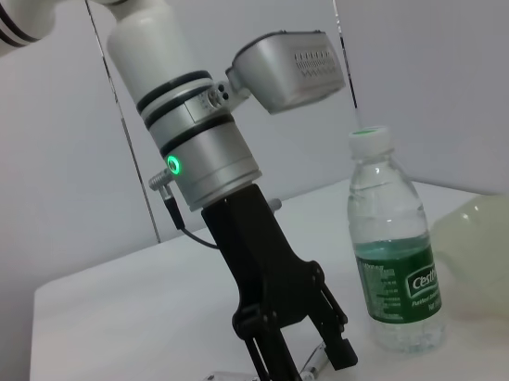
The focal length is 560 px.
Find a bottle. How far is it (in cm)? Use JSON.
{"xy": [386, 209], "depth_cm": 42.8}
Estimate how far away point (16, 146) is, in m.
0.851
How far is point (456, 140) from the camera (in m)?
0.786
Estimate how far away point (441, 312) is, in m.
0.451
